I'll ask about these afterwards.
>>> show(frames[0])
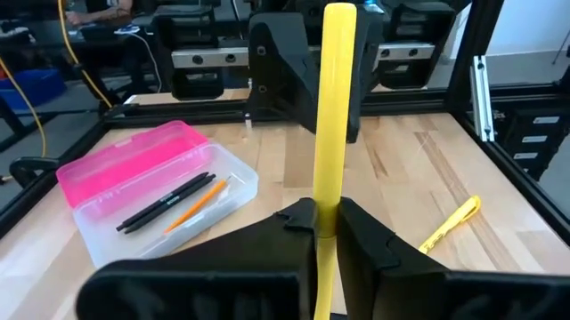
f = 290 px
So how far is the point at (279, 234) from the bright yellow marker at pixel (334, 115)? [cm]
4.1 cm.
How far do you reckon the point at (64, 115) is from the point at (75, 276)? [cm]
273.3 cm.
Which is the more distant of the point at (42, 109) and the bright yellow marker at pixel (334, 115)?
The point at (42, 109).
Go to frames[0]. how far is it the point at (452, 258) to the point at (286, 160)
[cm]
27.3 cm.
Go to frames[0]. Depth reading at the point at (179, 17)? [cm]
17.1 cm.
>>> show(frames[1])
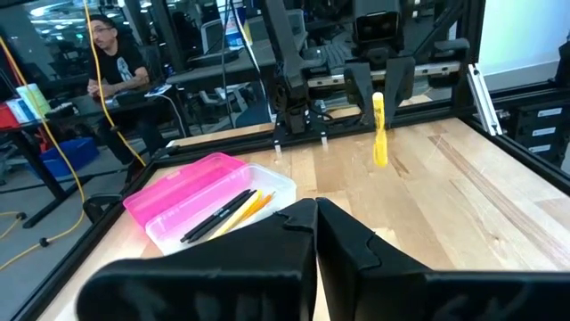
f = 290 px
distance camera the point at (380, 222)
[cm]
40.4 cm.
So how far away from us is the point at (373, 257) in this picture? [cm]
6.3 cm.
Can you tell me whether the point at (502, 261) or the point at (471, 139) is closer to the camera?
The point at (502, 261).
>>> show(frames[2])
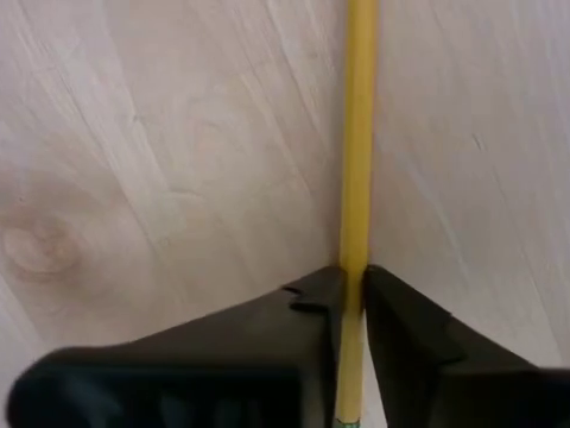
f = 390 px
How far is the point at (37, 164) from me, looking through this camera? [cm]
10.5 cm.
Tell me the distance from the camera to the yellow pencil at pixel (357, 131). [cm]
9.5 cm.
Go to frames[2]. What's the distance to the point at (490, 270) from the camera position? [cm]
10.1 cm.
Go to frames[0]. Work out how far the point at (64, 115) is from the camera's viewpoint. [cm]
244.1 cm.
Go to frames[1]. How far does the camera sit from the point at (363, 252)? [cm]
6.5 cm.
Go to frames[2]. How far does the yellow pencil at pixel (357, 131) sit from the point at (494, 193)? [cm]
4.0 cm.
